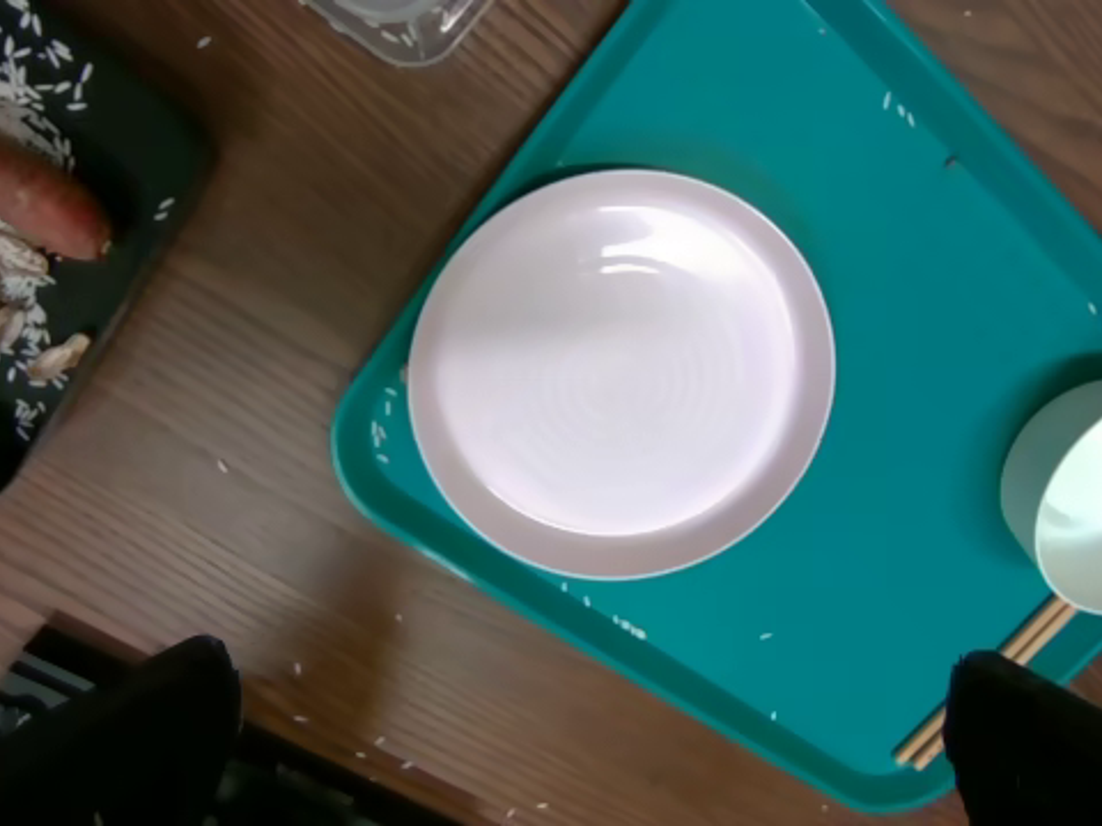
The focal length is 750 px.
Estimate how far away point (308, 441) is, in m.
0.34
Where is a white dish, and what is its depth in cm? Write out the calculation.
Location: (625, 359)
Opposite edges: (409, 375), (834, 375)
Span in the image = 834 - 409 = 425 px
True span ≈ 19.1 cm
Distance from the camera = focal length * true span / span in the image = 750 * 19.1 / 425 = 33.7 cm
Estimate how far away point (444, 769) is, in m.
0.41
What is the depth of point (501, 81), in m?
0.30
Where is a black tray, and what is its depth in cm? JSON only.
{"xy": [141, 147], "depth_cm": 28.2}
